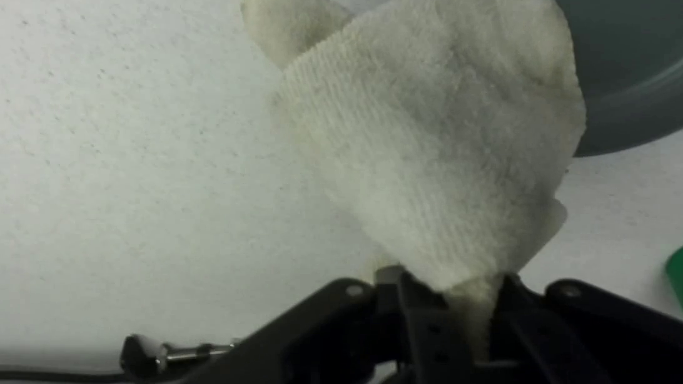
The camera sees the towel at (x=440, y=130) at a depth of 12.5 centimeters.
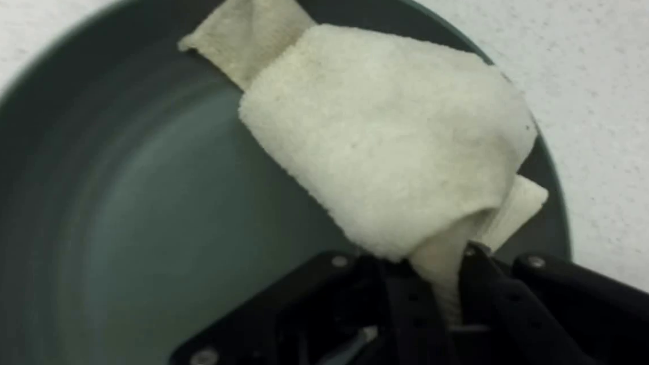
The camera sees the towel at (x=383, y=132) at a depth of 12.6 centimeters.
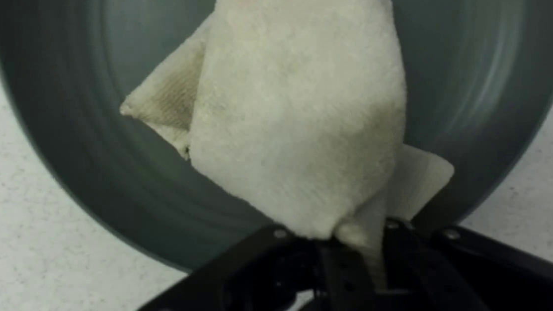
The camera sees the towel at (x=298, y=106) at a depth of 12.7 centimeters.
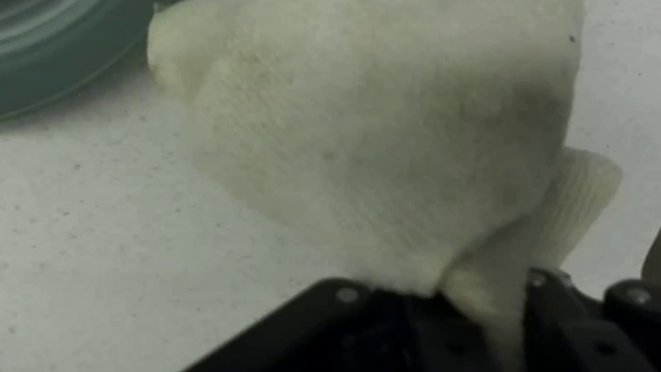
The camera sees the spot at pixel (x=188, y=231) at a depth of 33.5 centimeters.
